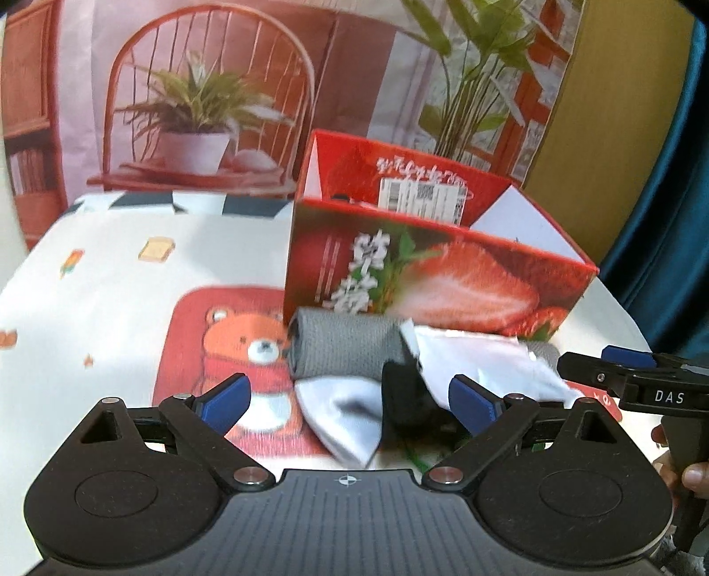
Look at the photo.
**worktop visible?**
yes

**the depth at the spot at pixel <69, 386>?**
~193 millimetres

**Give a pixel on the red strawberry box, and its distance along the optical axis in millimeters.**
<434, 284>, 275 millimetres

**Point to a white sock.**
<346, 417>

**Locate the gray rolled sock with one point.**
<341, 346>

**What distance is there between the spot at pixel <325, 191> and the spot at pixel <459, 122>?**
~349 millimetres

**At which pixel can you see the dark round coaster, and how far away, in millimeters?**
can't see any dark round coaster

